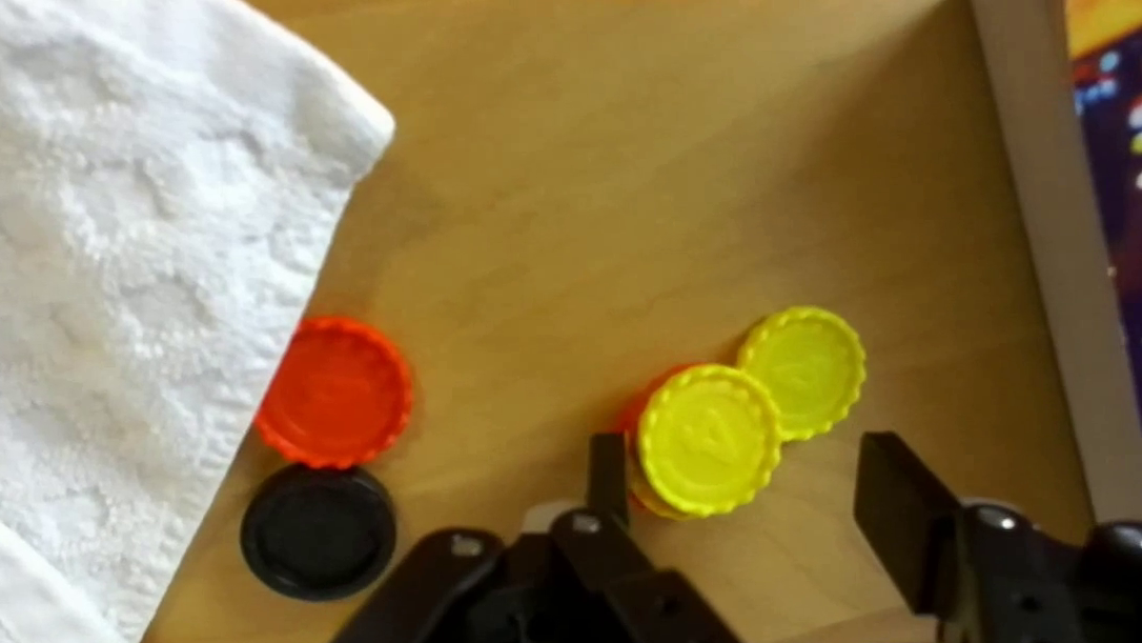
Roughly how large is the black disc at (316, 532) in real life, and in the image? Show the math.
True size ≈ 3.1 cm
Endpoints: (241, 530), (394, 536)
Size in pixels = sqrt((394 - 241)^2 + (536 - 530)^2) = 153 px
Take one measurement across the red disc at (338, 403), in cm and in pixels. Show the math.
True size ≈ 3.2 cm
Endpoints: (309, 465), (374, 329)
Size in pixels = sqrt((374 - 309)^2 + (465 - 329)^2) = 151 px
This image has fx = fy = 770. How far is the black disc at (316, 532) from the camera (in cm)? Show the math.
Distance = focal length * true size / size in pixels = 770 * 3.1 / 153 = 15.6 cm
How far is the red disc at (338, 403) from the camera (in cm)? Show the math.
Distance = focal length * true size / size in pixels = 770 * 3.2 / 151 = 16.3 cm
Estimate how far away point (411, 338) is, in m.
0.16
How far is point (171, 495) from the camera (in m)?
0.15
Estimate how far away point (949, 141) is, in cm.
17.1
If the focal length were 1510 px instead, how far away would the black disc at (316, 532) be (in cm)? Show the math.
Distance = focal length * true size / size in pixels = 1510 * 3.1 / 153 = 30.6 cm
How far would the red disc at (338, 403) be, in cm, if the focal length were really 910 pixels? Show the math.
Distance = focal length * true size / size in pixels = 910 * 3.2 / 151 = 19.3 cm
